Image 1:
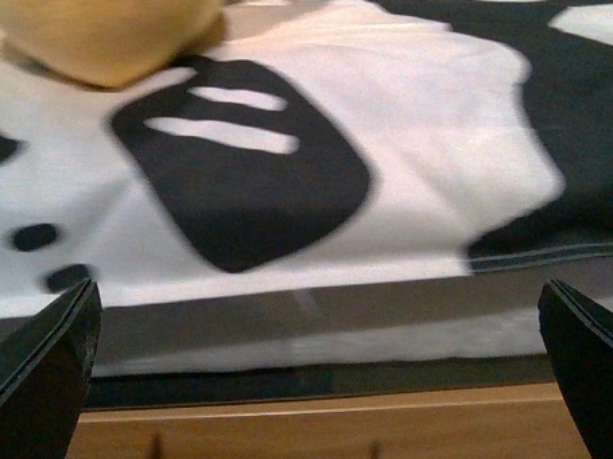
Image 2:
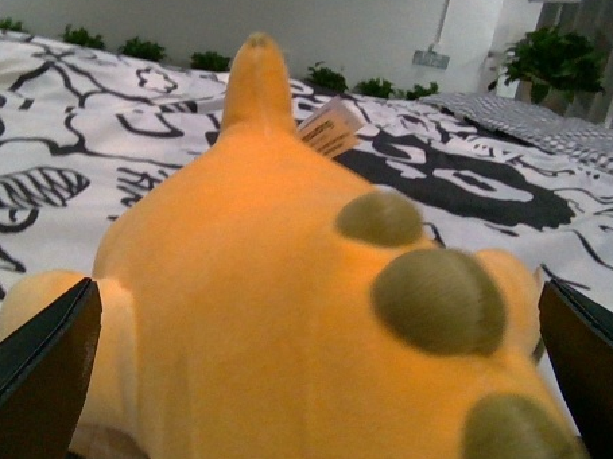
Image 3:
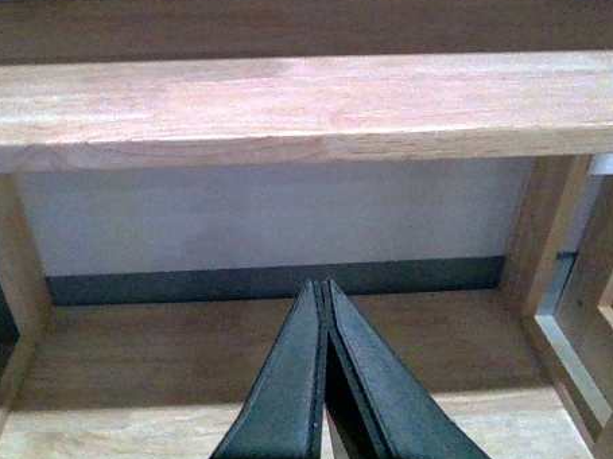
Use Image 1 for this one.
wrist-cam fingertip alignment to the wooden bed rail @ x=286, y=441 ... left by 3mm, down by 121mm
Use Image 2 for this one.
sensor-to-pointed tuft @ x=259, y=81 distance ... 238mm
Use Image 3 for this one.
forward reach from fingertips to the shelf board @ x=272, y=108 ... 201mm
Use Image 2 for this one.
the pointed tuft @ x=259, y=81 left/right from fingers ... left by 14mm
